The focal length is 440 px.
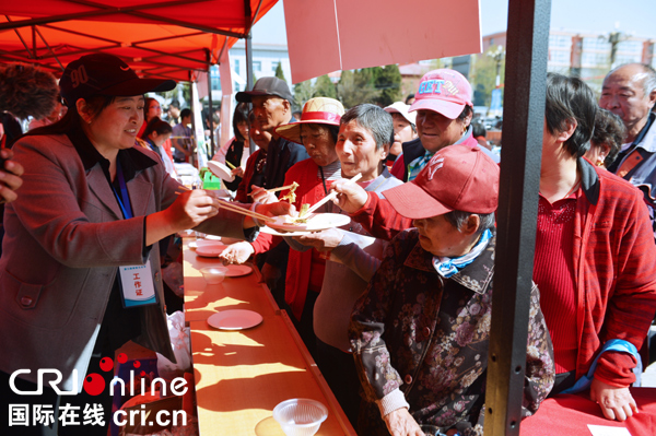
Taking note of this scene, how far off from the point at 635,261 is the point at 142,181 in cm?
185

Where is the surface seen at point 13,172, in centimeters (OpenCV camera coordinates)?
(-90, -13, 125)

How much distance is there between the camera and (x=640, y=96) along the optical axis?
2.81 meters

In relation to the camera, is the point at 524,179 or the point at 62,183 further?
the point at 62,183

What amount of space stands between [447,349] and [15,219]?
5.10 feet

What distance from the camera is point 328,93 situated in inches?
1624

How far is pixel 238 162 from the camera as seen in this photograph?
4984mm

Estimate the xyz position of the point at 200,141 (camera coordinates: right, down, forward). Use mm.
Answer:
(-2422, -1455, 8336)

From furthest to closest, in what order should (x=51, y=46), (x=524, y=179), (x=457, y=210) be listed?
(x=51, y=46) > (x=457, y=210) > (x=524, y=179)

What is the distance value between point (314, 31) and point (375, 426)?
1963 millimetres

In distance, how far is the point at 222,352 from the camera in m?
1.87

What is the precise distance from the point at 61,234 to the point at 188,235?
8.39 ft

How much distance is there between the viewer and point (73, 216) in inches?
56.6

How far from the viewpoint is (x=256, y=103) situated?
3.24 m

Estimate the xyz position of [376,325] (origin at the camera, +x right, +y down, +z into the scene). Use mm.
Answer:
(155, 342, 1397)

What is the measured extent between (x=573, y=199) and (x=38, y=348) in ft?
6.36

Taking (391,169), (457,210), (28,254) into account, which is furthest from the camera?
(391,169)

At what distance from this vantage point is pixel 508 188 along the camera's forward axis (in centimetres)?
92

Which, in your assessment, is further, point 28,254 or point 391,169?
point 391,169

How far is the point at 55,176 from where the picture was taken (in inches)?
58.9

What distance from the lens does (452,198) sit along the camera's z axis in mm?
1275

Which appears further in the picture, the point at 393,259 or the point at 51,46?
the point at 51,46

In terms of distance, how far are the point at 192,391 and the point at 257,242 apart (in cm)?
90
